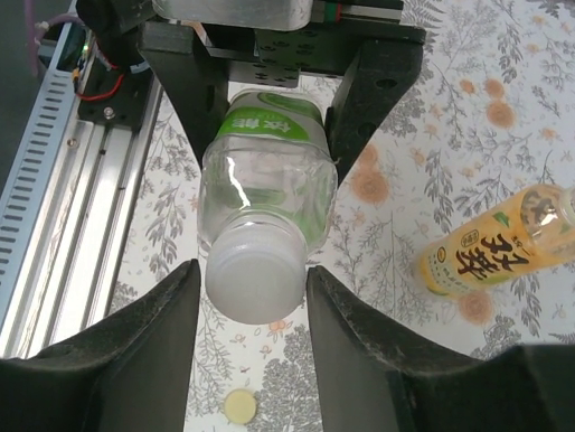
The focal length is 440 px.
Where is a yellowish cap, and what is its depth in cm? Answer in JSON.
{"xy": [241, 404], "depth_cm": 41.1}
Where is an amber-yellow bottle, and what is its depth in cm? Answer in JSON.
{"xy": [507, 240], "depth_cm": 33.6}
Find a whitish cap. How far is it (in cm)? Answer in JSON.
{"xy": [255, 276], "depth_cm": 14.2}
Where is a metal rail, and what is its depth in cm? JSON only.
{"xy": [66, 197], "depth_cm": 45.7}
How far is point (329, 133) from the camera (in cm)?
20.5
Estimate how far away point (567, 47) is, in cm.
63.3
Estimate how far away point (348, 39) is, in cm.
16.5
